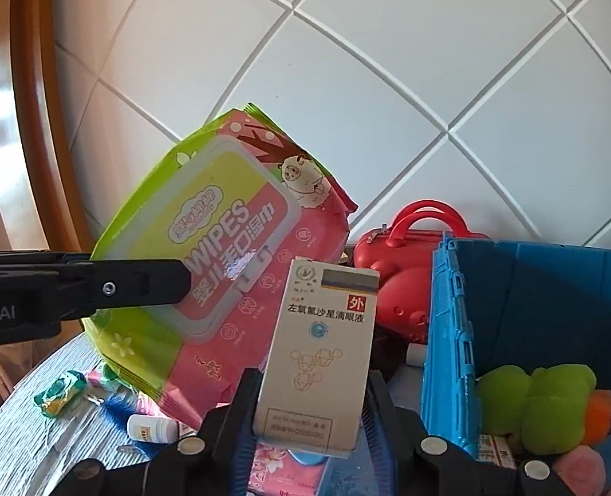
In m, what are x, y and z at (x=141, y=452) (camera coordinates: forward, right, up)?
(0.508, -0.301, -0.361)

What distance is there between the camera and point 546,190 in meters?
0.642

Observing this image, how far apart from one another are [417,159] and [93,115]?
91.0 cm

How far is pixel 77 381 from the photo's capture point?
0.658 metres

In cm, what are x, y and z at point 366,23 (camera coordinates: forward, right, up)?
(62.0, 12.4, 47.4)

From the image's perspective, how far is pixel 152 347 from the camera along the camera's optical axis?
138 mm

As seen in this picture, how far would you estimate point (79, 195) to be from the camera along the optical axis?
0.933 metres

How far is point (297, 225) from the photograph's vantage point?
179mm

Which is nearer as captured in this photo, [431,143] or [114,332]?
[114,332]

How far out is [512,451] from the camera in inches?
15.33

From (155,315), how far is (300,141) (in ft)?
2.228

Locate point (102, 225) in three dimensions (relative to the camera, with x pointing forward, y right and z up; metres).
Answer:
(1.026, -0.667, 0.091)

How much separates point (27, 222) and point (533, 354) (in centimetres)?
141.6

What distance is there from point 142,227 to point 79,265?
51 millimetres

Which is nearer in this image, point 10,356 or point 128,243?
point 128,243

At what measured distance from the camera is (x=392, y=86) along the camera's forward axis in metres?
0.663

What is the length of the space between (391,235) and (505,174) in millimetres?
301

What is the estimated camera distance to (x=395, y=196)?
2.474ft

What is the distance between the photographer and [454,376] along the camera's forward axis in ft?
0.796

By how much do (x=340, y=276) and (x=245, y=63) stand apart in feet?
2.485

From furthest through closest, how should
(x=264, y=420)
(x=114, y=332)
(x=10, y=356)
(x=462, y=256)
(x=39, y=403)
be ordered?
(x=10, y=356), (x=39, y=403), (x=462, y=256), (x=114, y=332), (x=264, y=420)

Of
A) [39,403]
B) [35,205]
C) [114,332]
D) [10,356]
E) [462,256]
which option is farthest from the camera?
[10,356]

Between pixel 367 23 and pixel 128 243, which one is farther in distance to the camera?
pixel 367 23
